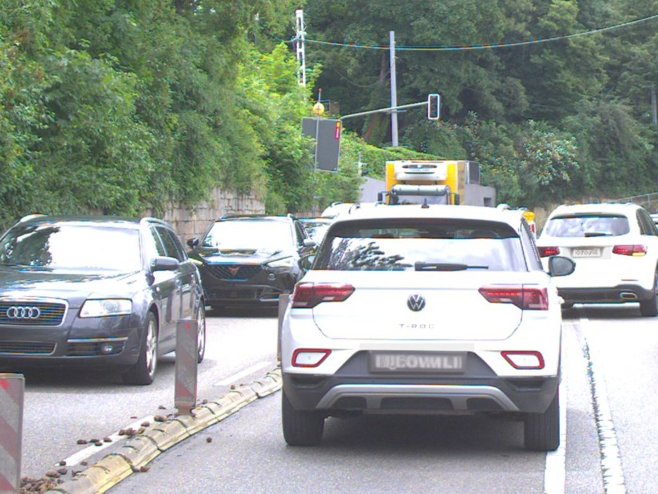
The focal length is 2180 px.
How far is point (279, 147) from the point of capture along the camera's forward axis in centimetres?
5682

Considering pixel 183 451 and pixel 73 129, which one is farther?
pixel 73 129

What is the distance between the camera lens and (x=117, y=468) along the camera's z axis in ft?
40.0

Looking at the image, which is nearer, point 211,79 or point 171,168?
point 171,168

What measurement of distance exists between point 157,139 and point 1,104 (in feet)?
44.4

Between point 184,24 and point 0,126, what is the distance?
21296 millimetres

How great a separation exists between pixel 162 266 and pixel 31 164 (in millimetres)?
9235

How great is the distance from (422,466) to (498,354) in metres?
1.01

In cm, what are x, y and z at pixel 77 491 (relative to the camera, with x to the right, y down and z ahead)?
(-131, 126, 1134)

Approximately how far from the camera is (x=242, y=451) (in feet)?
45.3

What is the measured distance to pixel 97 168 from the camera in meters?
35.5

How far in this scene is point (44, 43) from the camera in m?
30.5

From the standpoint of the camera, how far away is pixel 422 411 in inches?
506

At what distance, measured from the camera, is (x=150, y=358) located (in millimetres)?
18311

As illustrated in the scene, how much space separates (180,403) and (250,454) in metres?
3.69

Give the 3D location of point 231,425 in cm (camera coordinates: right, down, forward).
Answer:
(-69, 124, 1532)

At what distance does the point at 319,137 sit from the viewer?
2635 inches

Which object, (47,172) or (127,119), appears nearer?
(47,172)

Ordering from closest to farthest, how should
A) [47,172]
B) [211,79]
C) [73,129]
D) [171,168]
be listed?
[47,172]
[73,129]
[171,168]
[211,79]

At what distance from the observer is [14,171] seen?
29207 mm

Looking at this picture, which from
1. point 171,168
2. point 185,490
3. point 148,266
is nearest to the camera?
point 185,490

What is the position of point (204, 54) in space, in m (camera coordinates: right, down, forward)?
(-2.65, -4.08, 46.59)

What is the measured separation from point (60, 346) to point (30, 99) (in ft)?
35.1
